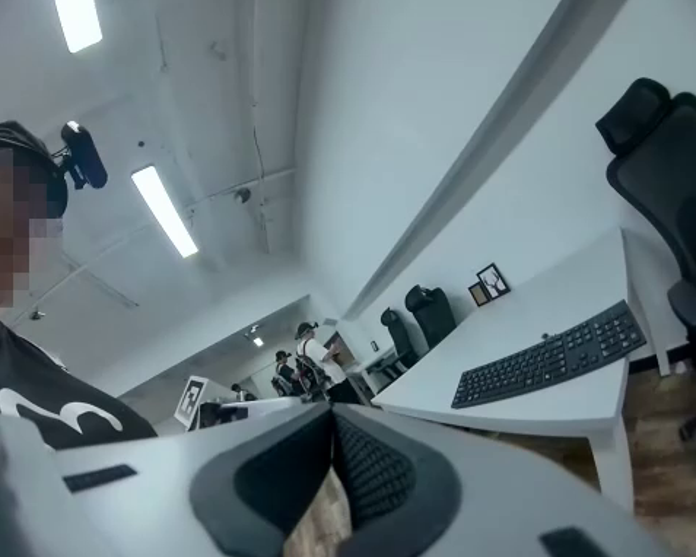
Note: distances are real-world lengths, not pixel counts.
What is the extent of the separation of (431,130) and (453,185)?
0.363 metres

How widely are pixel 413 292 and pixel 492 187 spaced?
37.88 inches

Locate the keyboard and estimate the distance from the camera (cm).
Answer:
(547,355), 35.3 cm

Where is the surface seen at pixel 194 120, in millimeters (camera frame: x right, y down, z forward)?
(-1334, -1430, 1502)

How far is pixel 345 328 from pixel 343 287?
3.740 ft

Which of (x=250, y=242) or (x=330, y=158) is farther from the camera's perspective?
(x=250, y=242)

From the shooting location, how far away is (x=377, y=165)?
4.949ft

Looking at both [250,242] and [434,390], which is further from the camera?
[250,242]

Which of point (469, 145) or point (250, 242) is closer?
point (469, 145)

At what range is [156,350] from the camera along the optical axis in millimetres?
2730

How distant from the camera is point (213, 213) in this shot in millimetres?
2510

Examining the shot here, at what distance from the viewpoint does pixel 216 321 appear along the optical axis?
10.340 ft

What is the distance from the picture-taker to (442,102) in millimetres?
924

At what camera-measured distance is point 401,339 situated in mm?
2270

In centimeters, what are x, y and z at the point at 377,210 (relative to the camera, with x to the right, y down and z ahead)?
(23.2, -54.3, 172.9)

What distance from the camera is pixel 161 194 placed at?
145.1 cm

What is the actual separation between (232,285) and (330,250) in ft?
6.204

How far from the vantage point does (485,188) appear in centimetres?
109.7
